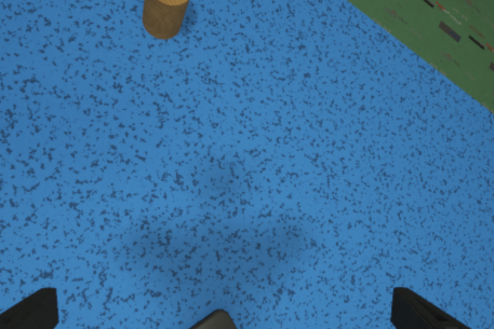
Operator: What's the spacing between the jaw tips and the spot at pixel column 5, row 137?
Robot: 11.2 inches
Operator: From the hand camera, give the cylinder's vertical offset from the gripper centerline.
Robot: 5.9 inches up
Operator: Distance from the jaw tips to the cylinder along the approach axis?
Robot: 8.6 inches
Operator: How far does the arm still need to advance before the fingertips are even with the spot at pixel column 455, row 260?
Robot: 12.0 inches
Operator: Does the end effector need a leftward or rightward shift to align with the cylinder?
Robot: Left
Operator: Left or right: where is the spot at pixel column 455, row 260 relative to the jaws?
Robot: Right
